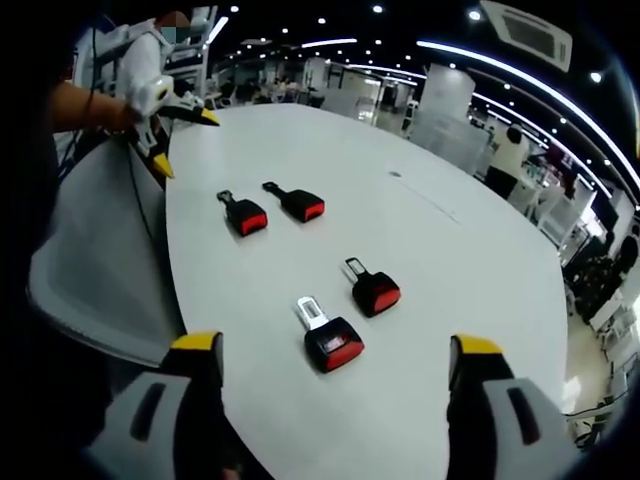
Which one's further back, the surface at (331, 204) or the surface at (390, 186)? surface at (390, 186)
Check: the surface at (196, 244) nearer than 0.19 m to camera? No
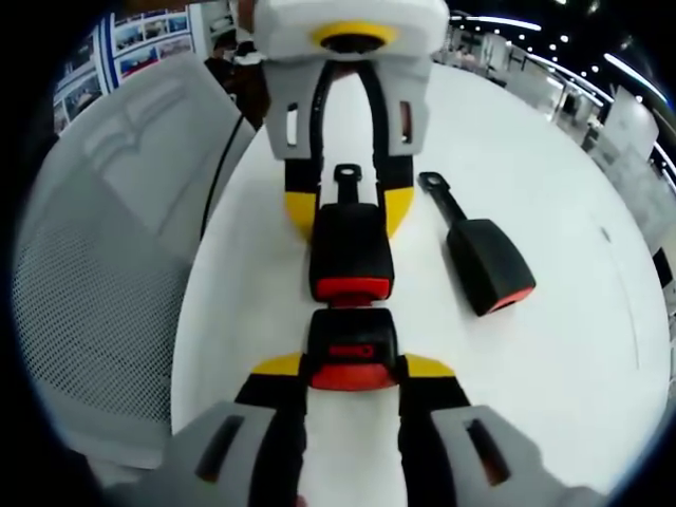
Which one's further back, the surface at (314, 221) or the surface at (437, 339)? surface at (314, 221)
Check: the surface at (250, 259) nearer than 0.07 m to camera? No
